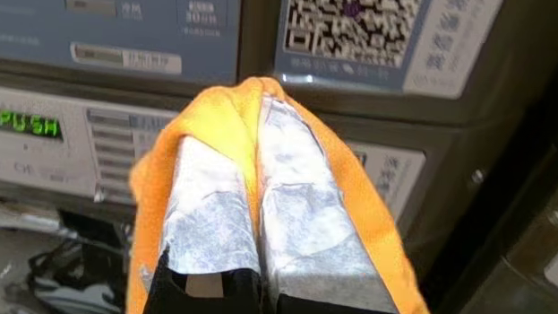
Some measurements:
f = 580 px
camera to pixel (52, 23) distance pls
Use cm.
Approximately 30.3cm

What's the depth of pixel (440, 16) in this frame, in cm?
Approximately 29.1cm

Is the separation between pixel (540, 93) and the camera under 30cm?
No

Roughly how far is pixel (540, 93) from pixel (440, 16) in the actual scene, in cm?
Approximately 10.6cm

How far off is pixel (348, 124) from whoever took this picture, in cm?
Approximately 35.3cm

